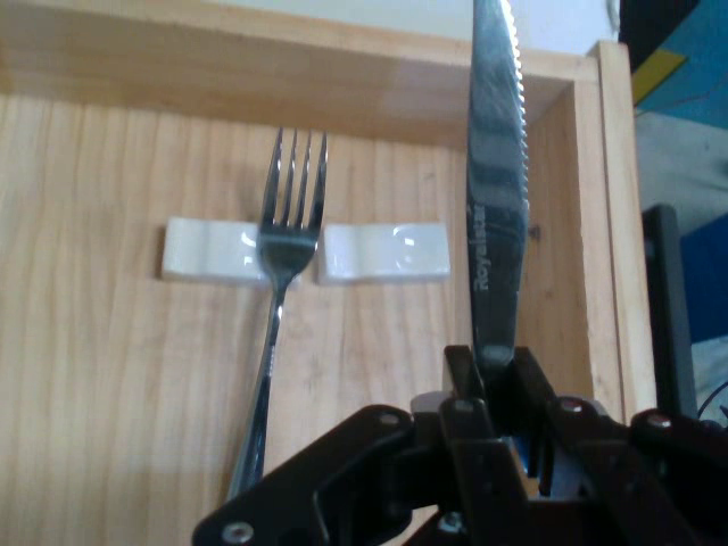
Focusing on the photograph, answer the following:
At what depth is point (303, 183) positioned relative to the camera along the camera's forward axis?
372mm

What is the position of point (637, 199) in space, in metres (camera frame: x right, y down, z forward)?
(0.134, -0.036, 0.340)

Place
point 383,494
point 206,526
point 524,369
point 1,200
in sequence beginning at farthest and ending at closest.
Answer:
point 1,200, point 524,369, point 383,494, point 206,526

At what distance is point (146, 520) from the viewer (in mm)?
344

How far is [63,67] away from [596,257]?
28.6 centimetres

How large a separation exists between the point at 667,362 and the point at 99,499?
308 mm

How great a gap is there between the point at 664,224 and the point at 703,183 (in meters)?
0.92

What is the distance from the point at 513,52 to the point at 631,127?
0.23 meters

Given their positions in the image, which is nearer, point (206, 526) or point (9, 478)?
point (206, 526)

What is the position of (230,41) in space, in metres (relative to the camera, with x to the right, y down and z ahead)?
(-0.065, -0.111, 0.333)

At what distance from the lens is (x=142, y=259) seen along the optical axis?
0.37 m

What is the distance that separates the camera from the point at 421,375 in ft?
1.28

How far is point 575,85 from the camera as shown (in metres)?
0.35

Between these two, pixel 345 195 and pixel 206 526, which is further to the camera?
pixel 345 195

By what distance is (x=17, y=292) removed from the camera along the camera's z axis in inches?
14.10

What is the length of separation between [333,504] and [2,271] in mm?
306

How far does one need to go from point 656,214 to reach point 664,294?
48 millimetres

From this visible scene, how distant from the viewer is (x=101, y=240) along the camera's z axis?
37.3 cm

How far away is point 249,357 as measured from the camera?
1.217 ft

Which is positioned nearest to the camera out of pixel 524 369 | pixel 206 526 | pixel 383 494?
pixel 206 526

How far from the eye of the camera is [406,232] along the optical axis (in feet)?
1.29

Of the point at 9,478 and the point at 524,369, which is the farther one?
the point at 9,478

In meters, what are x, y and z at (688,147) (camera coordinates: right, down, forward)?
(0.568, -0.220, 1.219)
